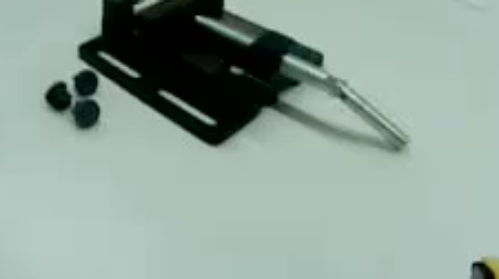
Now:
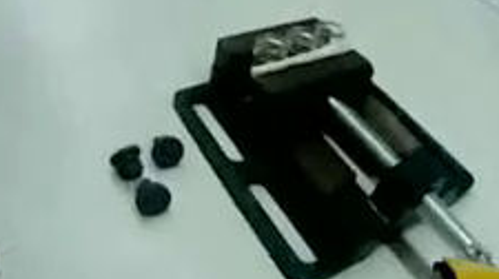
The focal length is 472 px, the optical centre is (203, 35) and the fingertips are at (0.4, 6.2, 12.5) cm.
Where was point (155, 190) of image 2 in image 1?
[86, 106]
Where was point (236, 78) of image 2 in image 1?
[123, 23]
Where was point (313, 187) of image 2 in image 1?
[200, 72]
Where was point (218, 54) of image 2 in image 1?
[105, 8]
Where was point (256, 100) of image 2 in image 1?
[142, 32]
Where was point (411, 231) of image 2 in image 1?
[285, 96]
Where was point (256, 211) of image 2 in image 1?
[165, 104]
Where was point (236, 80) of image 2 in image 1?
[123, 25]
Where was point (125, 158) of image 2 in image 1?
[56, 92]
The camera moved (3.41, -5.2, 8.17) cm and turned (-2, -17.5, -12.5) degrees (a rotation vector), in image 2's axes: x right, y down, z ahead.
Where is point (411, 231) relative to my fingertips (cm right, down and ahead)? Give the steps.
Same point in image 1: (285, 96)
Lens distortion: too large to triangulate
Depth ~ 22.3 cm
Right of the camera ~ 11.3 cm
Down from the camera ~ 10.7 cm
Offset = (right, down, depth) - fingertips = (11.3, 10.7, 22.3) - (0.4, 6.2, 12.5) = (10.9, 4.5, 9.8) cm
Between the fingers? no
